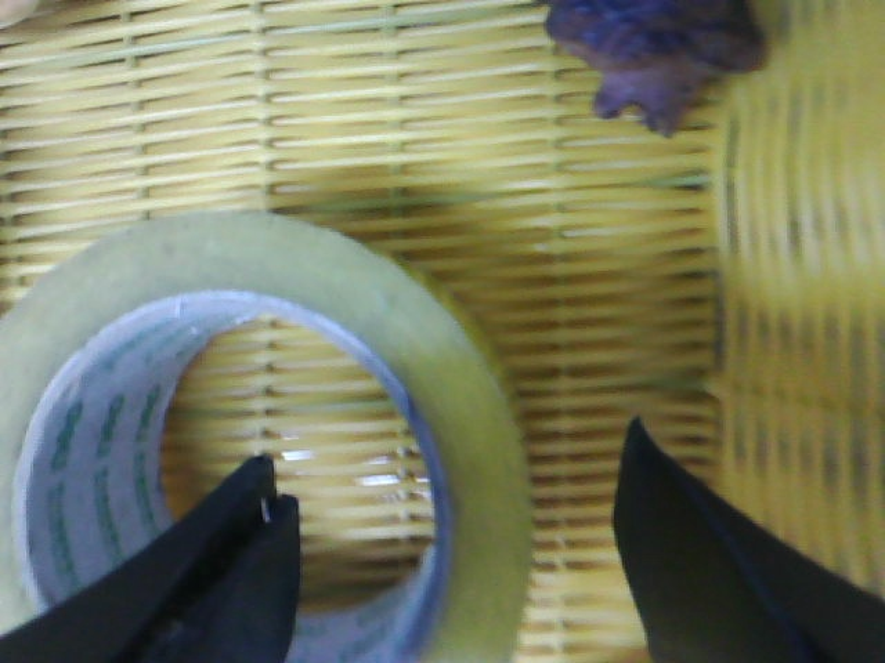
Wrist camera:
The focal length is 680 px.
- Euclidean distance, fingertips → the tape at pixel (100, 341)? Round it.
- 0.07 m
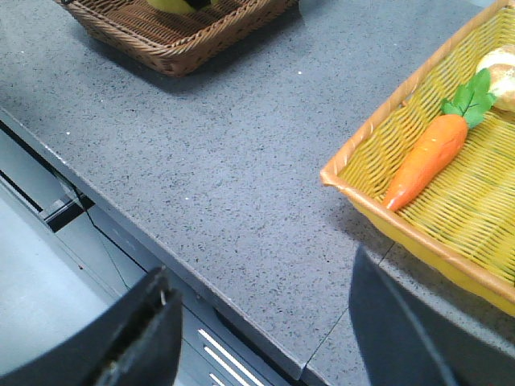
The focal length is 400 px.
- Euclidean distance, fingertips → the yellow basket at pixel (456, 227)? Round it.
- 0.30 m
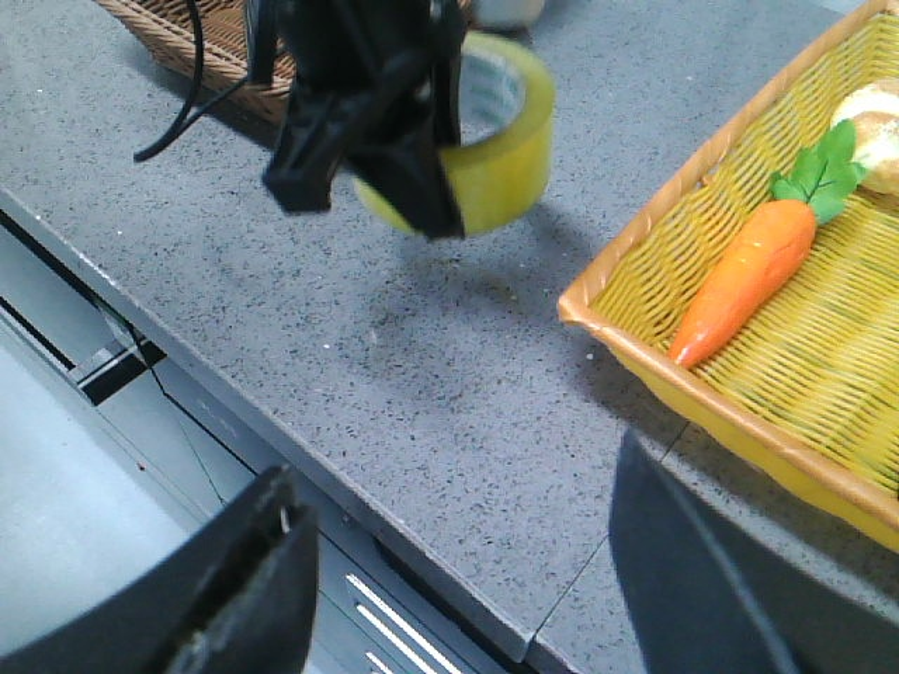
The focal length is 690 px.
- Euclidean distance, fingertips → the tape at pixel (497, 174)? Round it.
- 0.24 m
